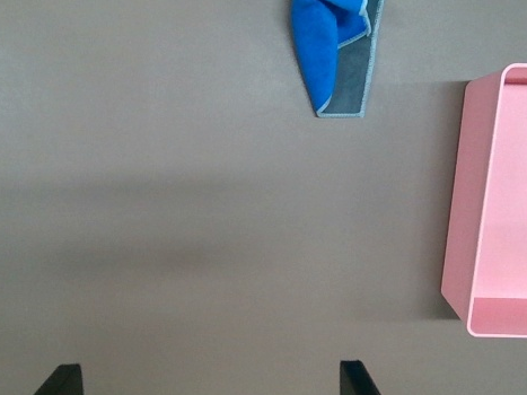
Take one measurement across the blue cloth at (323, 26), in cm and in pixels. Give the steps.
True span ≈ 11.5 cm
Opposite edges: (292, 25), (379, 28)
Span in the image = √((379 − 292)² + (28 − 25)²) = 87 px
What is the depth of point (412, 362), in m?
0.653
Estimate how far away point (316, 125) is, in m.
0.587
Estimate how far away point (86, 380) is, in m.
0.678
